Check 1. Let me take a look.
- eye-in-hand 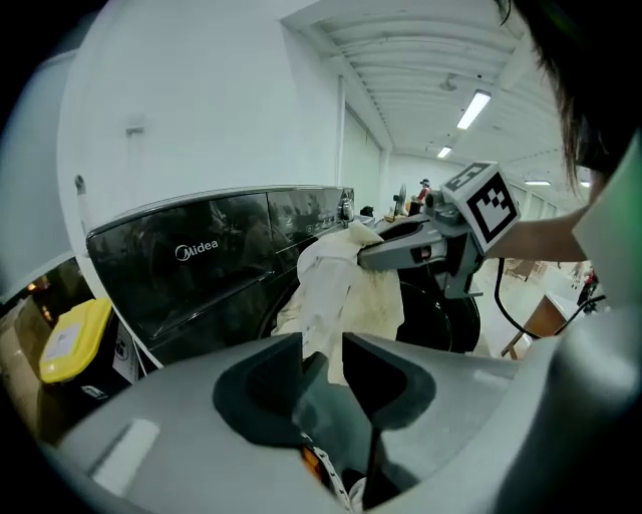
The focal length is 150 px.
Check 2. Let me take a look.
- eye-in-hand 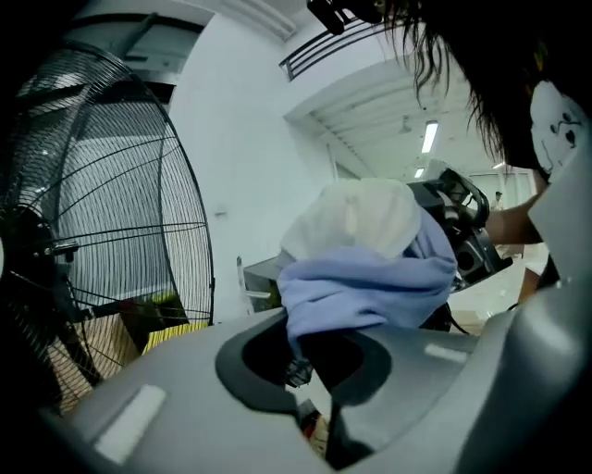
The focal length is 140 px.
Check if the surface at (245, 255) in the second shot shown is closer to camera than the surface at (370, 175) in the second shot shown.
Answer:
Yes.
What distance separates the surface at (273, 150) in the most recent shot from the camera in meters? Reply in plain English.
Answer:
The camera is 1.24m from the surface at (273, 150) in the most recent shot.
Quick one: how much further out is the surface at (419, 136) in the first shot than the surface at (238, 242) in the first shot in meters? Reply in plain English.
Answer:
Estimated 2.76m.
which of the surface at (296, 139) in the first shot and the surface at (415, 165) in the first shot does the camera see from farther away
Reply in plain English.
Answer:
The surface at (415, 165) in the first shot is further.
